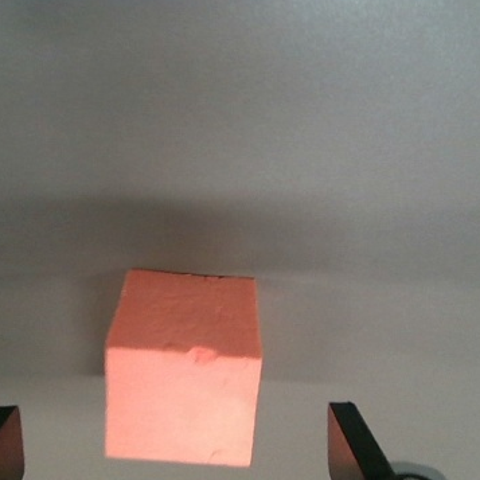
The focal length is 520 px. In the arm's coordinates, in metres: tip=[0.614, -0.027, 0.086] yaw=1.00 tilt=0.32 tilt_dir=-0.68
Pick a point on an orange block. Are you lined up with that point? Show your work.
Orange block: at (184, 336)
Spot straight below the gripper: (191, 272)
Offset right in the image ≈ -0.001 m
Offset up in the image ≈ -0.006 m
Image right, in the arm's axes = (cos(yaw), sin(yaw)) = (cos(1.00), sin(1.00)) = (0.540, 0.841)
Image up, in the arm's axes = (-sin(yaw), cos(yaw)) = (-0.841, 0.540)
Move = offset right * image right + offset up * image up = -0.001 * (0.540, 0.841) + (-0.006) * (-0.841, 0.540) = (0.005, -0.004) m
New position = tip + move = (0.614, -0.027) + (0.005, -0.004) = (0.619, -0.031) m
Length of the move = sqrt(0.005^2 + (-0.004)^2) = 0.006 m
Lined up (within 0.02 m)? 0.006 < 0.02, so yes
